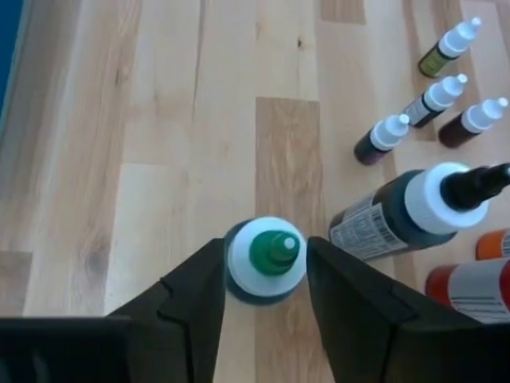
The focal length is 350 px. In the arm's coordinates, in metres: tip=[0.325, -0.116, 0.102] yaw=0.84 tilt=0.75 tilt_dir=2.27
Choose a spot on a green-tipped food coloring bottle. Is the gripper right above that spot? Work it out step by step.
Green-tipped food coloring bottle: at (265, 260)
Going straight down, the gripper lands at: (270, 254)
Offset right in the image ≈ -0.001 m
Offset up in the image ≈ -0.001 m
Image right, in the arm's axes = (cos(yaw), sin(yaw)) = (cos(0.84), sin(0.84)) = (0.667, 0.745)
Image up, in the arm's axes = (-sin(yaw), cos(yaw)) = (-0.745, 0.667)
Move = offset right × image right + offset up × image up = -0.001 × (0.667, 0.745) + (-0.001) × (-0.745, 0.667) = (0.000, -0.001) m
Goal = tip + move = (0.325, -0.116) + (0.000, -0.001) = (0.325, -0.117) m
Distance to move = √(0.000² + (-0.001)²) = 0.001 m
Lined up (within 0.02 m)? 0.001 < 0.02, so yes
